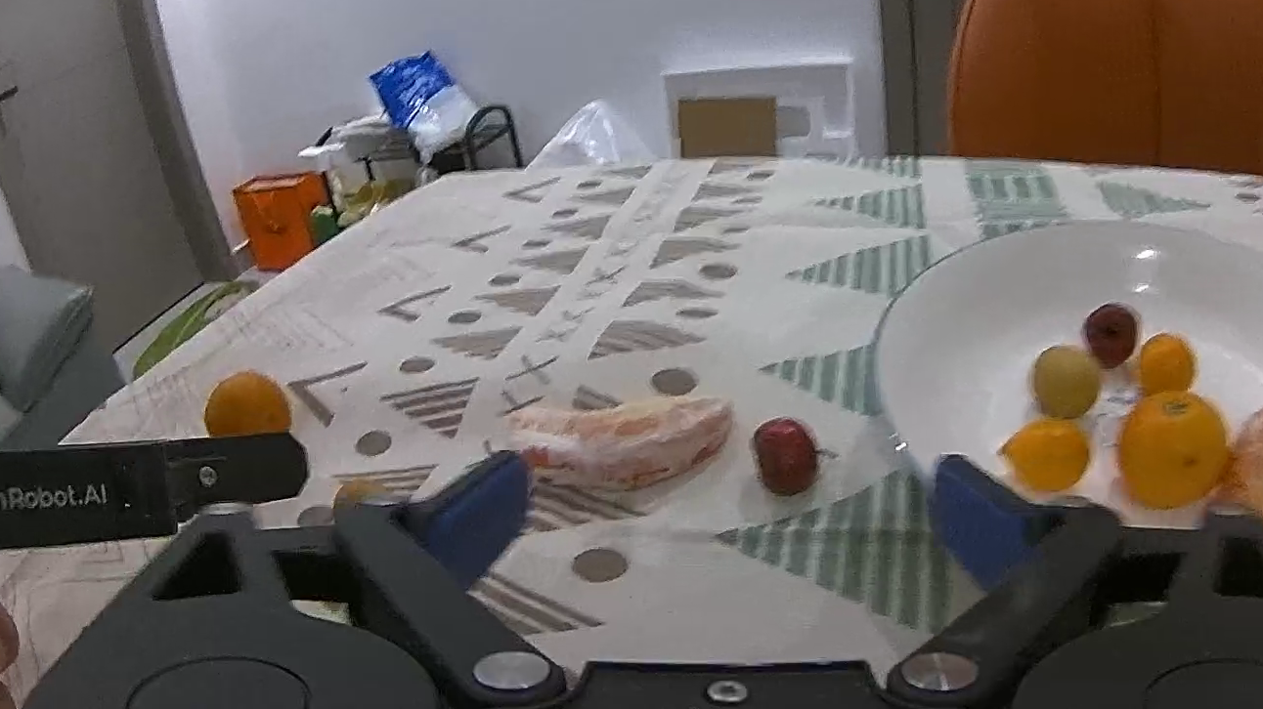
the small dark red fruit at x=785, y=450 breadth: 2.0 cm
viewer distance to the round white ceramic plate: 26.7 cm
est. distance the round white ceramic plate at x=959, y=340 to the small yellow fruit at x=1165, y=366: 8.1 cm
